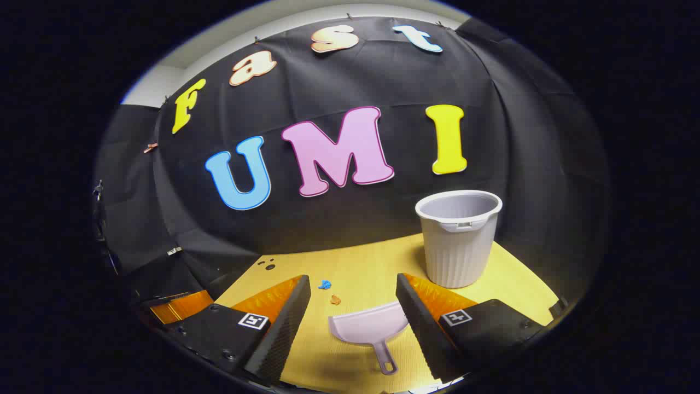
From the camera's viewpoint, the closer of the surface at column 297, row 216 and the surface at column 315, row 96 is the surface at column 315, row 96.
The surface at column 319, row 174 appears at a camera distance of 693 millimeters.
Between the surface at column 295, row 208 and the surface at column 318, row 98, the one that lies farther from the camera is the surface at column 295, row 208.
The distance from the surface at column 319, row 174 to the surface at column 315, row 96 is 381 millimeters.
